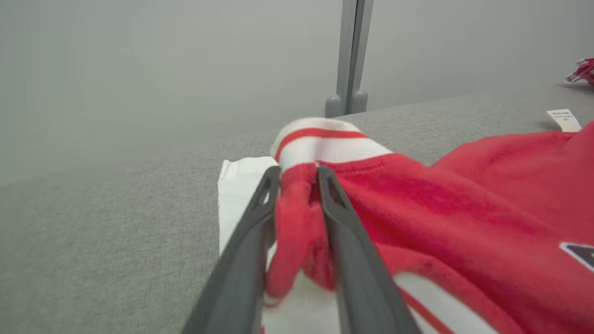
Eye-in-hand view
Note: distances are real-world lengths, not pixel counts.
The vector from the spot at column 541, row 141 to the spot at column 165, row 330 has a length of 30.2 cm.
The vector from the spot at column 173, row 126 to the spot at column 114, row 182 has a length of 32.3 cm.
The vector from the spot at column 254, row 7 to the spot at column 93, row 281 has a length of 43.0 cm.
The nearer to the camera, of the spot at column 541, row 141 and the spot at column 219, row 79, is the spot at column 541, row 141.
